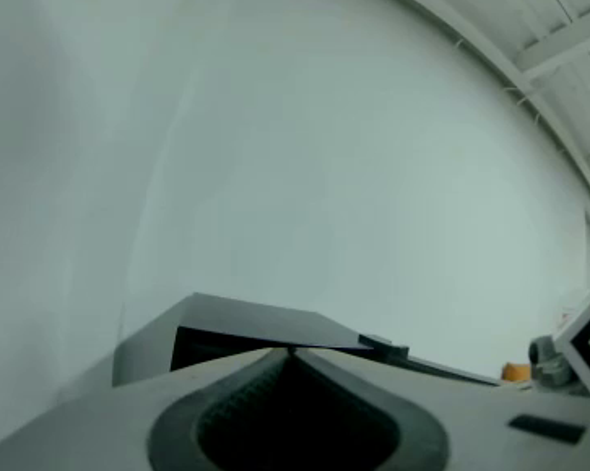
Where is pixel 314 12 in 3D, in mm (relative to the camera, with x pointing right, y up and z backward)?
(90, 931, -798)

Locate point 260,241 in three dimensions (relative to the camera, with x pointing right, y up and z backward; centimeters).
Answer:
(-9.7, -1.7, -68.9)

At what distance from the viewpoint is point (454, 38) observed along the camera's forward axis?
1125 millimetres

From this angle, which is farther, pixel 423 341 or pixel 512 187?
pixel 512 187

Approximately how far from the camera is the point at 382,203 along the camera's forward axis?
83.4cm

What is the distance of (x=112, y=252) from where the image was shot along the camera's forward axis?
53.6 cm

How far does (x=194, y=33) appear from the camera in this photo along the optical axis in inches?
24.63

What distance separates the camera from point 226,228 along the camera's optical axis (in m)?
0.66

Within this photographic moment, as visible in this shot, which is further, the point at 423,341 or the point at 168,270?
the point at 423,341

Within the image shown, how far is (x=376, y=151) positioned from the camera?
83.9 cm

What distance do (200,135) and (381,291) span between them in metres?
0.76

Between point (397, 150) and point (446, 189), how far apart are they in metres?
0.30

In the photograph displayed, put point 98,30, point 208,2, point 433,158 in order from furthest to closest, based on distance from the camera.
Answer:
point 433,158, point 208,2, point 98,30

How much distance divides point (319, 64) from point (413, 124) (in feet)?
1.50

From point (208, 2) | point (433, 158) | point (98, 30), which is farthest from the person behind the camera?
point (433, 158)

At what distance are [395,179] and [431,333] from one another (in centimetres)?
62.5

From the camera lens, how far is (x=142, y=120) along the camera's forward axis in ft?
1.87

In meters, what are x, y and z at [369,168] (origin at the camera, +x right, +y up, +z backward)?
(0.264, 0.236, -0.825)

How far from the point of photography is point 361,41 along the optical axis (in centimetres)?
86.2

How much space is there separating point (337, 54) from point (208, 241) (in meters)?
0.85

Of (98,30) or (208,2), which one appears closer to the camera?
(98,30)

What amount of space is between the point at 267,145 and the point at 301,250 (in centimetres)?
33.6

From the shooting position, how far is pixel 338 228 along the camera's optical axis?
2.537ft
